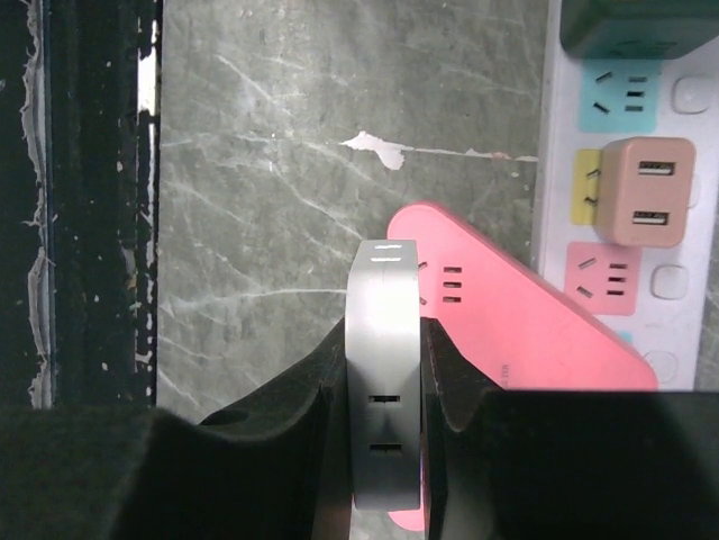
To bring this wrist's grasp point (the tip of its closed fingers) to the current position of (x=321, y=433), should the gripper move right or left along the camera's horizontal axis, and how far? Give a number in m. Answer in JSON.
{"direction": "left", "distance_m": 0.017}

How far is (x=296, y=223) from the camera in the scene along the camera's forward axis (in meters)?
0.273

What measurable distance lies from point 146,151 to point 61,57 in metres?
0.066

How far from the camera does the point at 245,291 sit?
284 millimetres

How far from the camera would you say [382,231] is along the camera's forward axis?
0.264 metres

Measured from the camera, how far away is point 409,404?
0.109m

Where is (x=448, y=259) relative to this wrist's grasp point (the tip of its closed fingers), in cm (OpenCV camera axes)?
(2.7, -2.2, 5.3)

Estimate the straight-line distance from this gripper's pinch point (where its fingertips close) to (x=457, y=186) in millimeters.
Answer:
128

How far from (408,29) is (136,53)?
5.79 inches

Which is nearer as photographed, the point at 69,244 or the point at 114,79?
the point at 114,79

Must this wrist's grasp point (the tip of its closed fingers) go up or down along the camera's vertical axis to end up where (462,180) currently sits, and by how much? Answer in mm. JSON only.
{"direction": "up", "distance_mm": 65}

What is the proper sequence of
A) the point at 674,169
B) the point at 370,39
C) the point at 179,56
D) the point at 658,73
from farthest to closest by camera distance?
the point at 179,56 > the point at 370,39 > the point at 658,73 > the point at 674,169

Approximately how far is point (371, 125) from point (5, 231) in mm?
220

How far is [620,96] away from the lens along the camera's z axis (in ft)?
0.668

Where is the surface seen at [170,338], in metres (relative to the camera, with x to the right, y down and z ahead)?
(-0.109, 0.040, 0.298)

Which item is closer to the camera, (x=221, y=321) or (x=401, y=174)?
(x=401, y=174)

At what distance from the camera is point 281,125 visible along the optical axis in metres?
0.266

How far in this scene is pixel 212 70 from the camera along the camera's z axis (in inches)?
10.56

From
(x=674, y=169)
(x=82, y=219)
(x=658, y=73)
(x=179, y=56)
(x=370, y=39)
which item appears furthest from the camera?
(x=82, y=219)

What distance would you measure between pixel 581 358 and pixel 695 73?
134 mm

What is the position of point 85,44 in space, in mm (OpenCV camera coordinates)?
(-146, -121, 277)

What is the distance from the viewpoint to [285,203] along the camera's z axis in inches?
10.71

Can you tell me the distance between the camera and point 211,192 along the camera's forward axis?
0.279 m

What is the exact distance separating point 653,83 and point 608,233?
77 millimetres

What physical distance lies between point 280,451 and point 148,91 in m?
0.265

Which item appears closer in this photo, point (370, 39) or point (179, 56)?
point (370, 39)

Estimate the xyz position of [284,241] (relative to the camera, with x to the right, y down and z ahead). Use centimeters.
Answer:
(-4.0, -1.6, 27.5)
